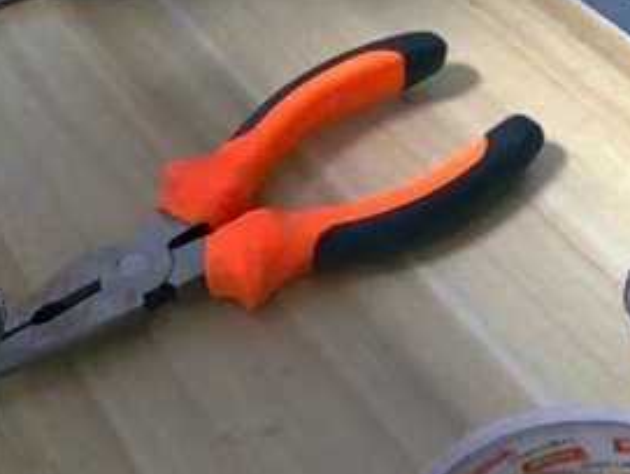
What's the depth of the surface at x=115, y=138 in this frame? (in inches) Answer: about 10.1 in
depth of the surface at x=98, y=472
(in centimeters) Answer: about 19.5 cm
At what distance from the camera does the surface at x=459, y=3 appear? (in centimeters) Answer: about 28.8 cm
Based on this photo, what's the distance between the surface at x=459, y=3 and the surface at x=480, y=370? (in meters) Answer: about 0.129 m
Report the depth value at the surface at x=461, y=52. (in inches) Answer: about 10.8 in
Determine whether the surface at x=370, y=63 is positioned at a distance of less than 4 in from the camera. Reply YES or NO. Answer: NO
